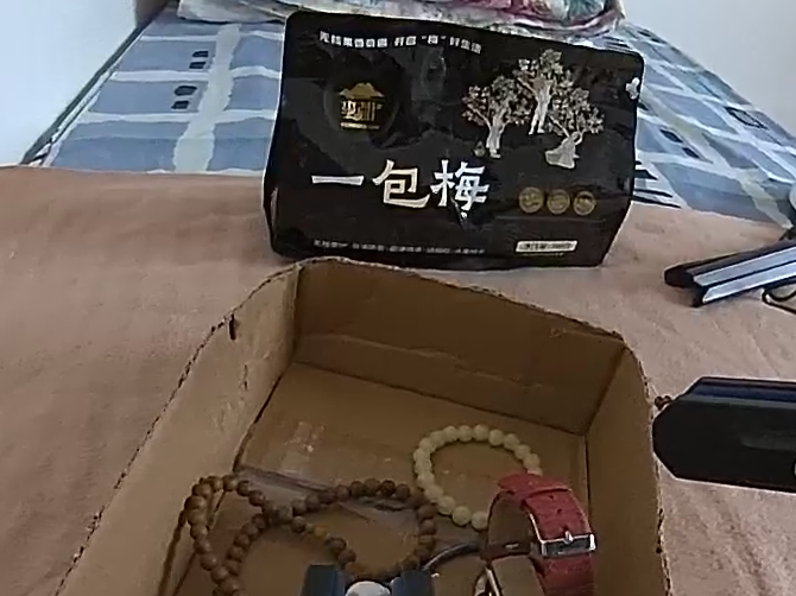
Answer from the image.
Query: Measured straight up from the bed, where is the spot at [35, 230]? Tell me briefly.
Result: Its height is 0 inches.
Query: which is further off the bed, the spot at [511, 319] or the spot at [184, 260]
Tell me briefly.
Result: It's the spot at [511, 319].
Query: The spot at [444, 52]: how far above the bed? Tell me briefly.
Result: It's 5 inches up.
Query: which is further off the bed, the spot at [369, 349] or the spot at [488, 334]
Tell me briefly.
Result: The spot at [488, 334] is higher.
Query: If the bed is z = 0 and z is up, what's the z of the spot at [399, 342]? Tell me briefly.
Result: Its height is 1 inch.
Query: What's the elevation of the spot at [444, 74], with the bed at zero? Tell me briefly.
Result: It's 5 inches up.
